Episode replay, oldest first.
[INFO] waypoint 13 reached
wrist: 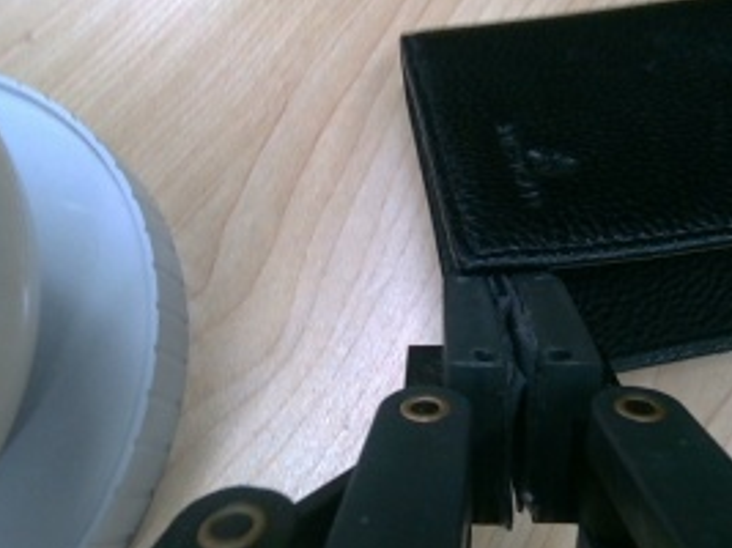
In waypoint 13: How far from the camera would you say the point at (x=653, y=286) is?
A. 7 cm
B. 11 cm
B

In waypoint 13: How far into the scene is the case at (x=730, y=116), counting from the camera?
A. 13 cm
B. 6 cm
A

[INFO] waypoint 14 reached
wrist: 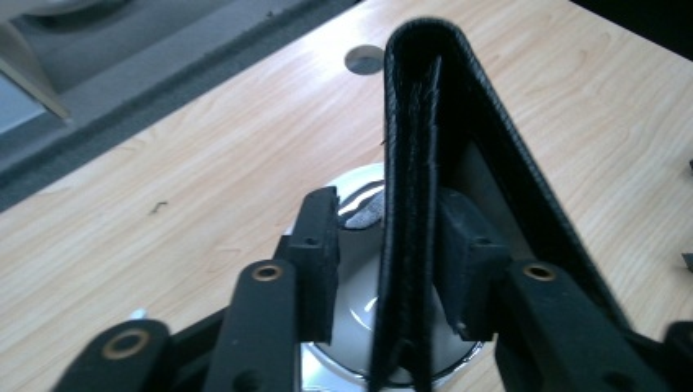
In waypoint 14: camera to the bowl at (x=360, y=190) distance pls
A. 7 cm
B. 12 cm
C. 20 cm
C

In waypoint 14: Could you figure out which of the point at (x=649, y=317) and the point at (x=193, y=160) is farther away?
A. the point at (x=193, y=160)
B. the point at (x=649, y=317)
A

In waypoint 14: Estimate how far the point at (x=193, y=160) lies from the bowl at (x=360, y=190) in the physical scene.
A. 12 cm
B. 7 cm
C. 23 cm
C

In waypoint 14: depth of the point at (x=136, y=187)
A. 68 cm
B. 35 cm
B

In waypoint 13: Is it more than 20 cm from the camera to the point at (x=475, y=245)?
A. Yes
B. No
B

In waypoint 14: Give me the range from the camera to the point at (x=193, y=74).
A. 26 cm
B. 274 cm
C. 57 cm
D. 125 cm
D

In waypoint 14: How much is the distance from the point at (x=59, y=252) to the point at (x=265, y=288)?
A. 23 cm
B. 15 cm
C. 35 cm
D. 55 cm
C

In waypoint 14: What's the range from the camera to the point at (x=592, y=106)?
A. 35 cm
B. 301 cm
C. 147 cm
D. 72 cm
A

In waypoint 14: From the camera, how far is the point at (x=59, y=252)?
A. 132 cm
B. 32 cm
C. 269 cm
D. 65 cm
B

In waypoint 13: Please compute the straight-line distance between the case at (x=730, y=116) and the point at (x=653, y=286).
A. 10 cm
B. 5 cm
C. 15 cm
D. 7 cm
B

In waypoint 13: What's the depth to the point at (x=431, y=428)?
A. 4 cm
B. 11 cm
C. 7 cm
C

